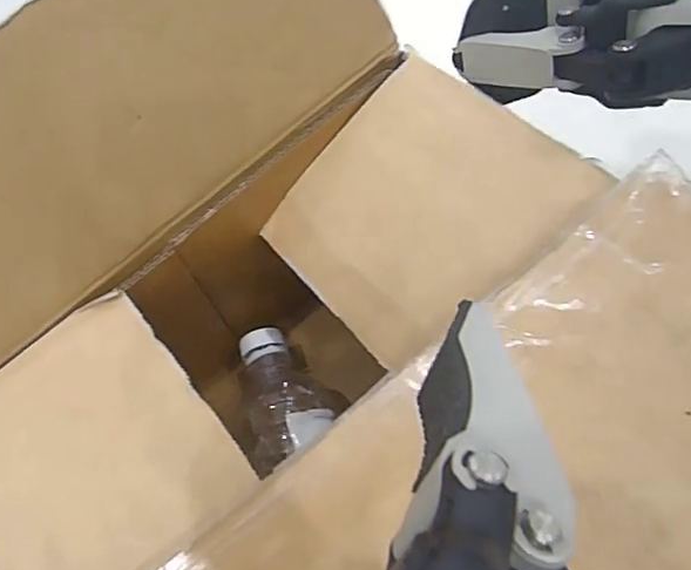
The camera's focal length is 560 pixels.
What distance separates the spot at (341, 104) from the camera? Spell it out.
thirty centimetres
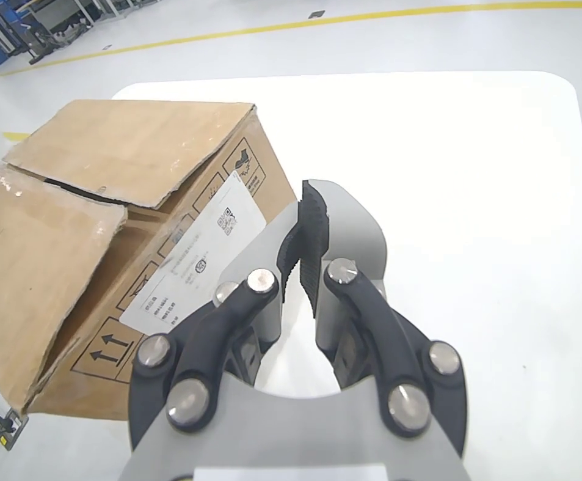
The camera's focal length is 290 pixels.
What distance separates the spot at (24, 37) from the camera? Spell it out.
three hundred ninety-one centimetres
